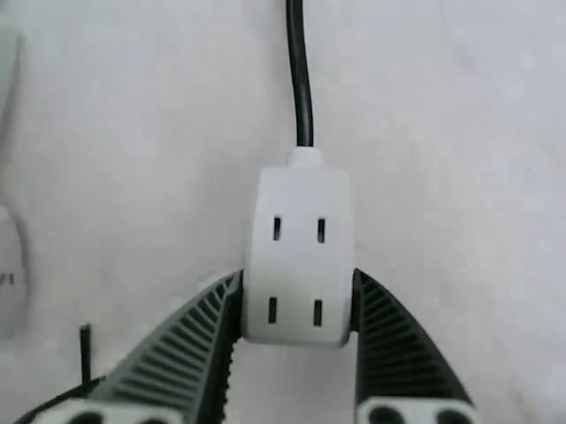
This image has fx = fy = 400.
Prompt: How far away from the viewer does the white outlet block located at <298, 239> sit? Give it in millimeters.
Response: 114 mm

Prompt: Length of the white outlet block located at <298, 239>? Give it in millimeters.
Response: 58 mm

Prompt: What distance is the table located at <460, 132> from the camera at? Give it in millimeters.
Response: 137 mm

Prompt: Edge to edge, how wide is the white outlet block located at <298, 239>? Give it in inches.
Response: 1.2 in

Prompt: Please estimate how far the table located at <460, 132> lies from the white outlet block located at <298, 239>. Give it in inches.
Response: 2.8 in

